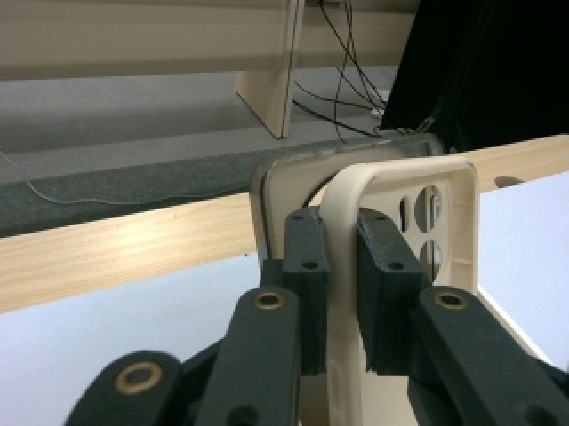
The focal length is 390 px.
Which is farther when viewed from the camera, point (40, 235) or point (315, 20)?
point (315, 20)

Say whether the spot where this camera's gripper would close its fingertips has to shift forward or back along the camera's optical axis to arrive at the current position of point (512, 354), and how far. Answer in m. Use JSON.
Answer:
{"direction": "back", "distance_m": 0.057}

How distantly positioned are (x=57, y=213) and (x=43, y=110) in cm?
79.1

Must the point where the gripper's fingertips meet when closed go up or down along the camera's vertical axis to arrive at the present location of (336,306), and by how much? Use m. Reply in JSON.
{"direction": "down", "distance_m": 0.017}

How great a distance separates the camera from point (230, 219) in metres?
0.36

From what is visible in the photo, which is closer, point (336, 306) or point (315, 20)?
point (336, 306)

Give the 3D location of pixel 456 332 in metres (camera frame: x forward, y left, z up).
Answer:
(0.060, -0.028, -0.019)

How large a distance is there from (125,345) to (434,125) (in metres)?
1.46

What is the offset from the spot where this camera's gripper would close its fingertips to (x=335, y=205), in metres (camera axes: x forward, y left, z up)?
(-0.013, 0.003, 0.009)

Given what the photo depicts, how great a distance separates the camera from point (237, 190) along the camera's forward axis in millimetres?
1471

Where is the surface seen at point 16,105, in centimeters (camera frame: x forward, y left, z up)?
(181.9, 123.3, 49.7)

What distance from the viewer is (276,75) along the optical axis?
1.65 metres

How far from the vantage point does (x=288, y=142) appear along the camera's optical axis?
1770 mm

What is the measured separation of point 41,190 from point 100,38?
560mm

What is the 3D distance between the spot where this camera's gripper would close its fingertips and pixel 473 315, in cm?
5.1

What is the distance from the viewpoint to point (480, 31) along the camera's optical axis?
1.22 meters

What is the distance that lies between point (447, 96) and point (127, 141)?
1306 mm

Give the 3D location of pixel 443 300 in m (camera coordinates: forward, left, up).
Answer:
(0.071, -0.030, -0.017)

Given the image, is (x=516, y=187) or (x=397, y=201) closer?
(x=397, y=201)

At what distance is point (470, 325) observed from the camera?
0.204ft

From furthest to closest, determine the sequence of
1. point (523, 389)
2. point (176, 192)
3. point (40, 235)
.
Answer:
1. point (176, 192)
2. point (40, 235)
3. point (523, 389)

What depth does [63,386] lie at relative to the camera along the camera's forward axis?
0.21 metres

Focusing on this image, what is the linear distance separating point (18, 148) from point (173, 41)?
76.4cm

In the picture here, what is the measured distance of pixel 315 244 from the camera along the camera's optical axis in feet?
0.29

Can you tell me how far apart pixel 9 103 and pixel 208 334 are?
2.08m

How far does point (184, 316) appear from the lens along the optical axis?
245 mm

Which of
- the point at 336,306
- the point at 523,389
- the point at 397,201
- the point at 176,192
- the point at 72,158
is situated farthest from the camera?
the point at 72,158
